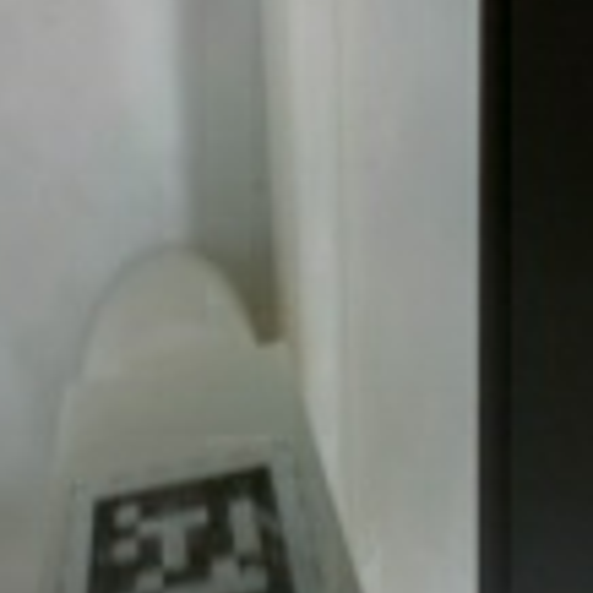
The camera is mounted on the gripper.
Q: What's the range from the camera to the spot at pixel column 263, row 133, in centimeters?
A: 14.5 cm
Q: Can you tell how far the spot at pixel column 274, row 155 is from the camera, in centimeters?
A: 13.7 cm
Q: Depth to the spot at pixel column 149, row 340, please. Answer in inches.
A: 4.9 in
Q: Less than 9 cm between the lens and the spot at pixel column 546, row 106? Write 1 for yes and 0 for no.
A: 0
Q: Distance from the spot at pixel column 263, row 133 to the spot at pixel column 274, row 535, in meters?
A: 0.063 m
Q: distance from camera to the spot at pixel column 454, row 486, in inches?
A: 5.2 in
